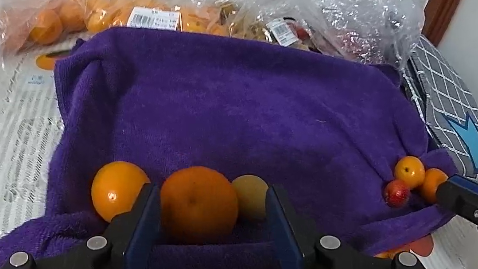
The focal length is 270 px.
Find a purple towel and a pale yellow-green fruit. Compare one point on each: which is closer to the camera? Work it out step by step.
Purple towel: at (164, 102), depth ≈ 22.2 cm
Pale yellow-green fruit: at (250, 188), depth ≈ 14.9 cm
Compare the depths: 14.9 < 22.2
Answer: pale yellow-green fruit
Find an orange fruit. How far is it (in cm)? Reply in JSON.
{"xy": [118, 184], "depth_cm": 12.7}
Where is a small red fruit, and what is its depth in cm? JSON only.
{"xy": [395, 192], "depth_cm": 17.7}
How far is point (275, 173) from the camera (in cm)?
19.1
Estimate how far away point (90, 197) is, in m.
0.13
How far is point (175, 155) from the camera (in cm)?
18.5
